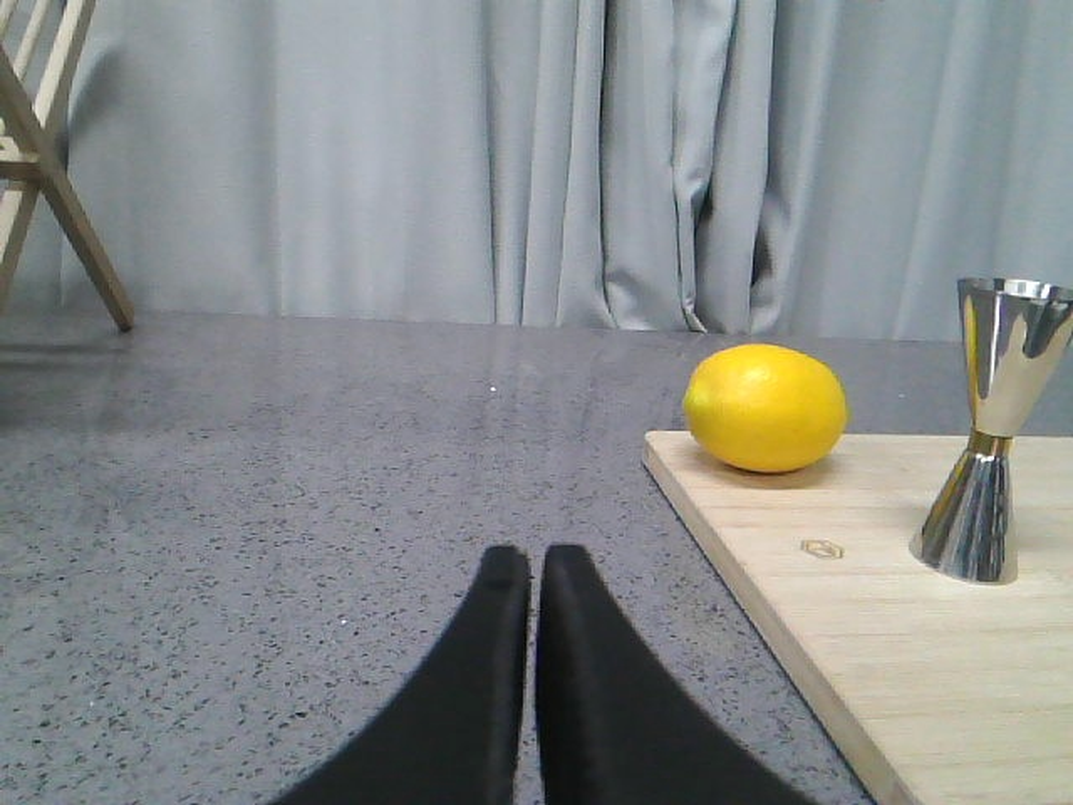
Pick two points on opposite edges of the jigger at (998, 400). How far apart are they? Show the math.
Actual span ≈ 12.1 cm
Edges: (966, 578), (1020, 280)
Span in the image = √((1020 − 966)² + (578 − 280)²) = 303 px
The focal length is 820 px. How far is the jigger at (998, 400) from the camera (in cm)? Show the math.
Depth = focal length × actual span / span in the image = 820 × 12.1 / 303 = 32.7 cm
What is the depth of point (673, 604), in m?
0.333
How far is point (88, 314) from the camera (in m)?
0.703
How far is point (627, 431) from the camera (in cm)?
52.3
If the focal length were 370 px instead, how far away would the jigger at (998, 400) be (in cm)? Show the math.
Depth = focal length × actual span / span in the image = 370 × 12.1 / 303 = 14.8 cm
